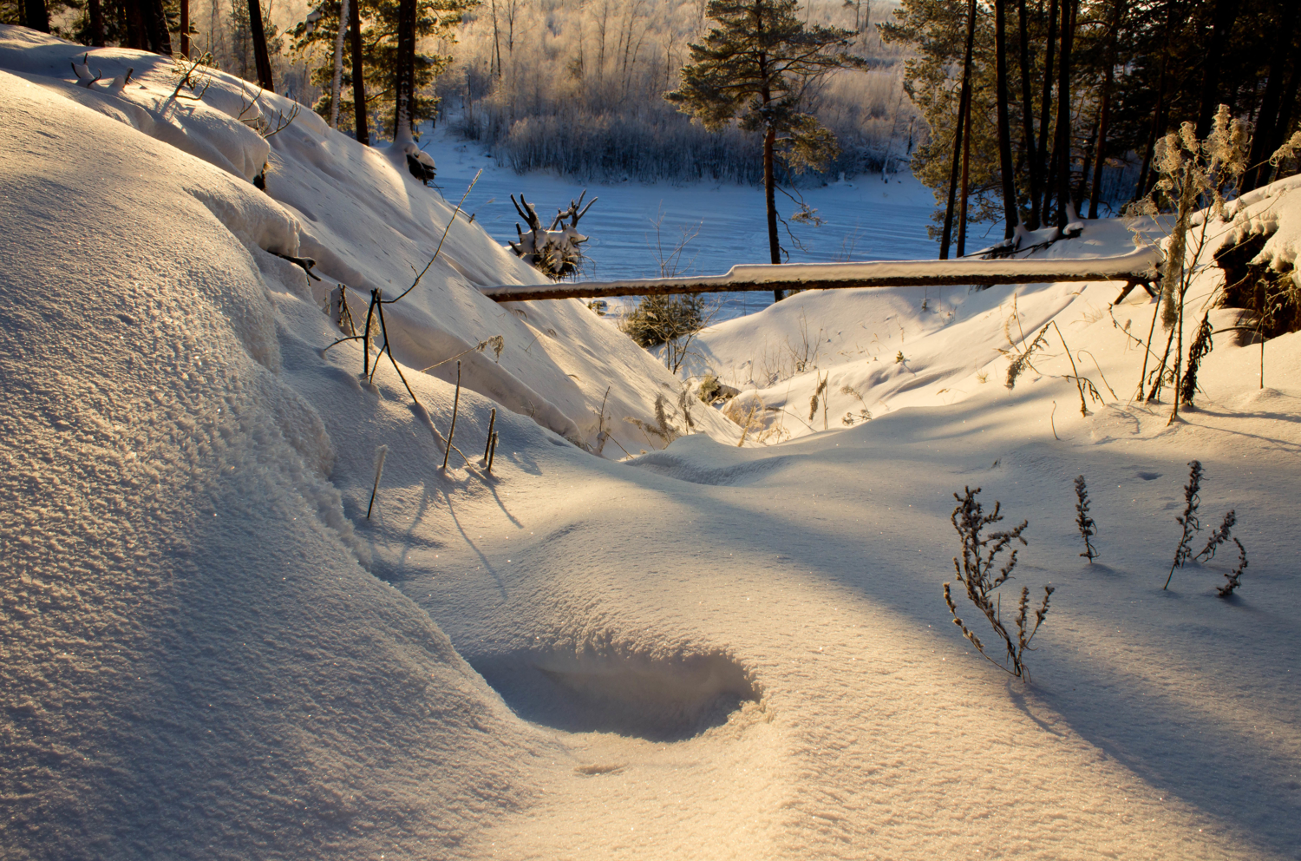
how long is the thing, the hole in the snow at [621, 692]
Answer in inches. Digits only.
20.3
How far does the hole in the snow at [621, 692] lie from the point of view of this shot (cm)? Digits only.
151.6
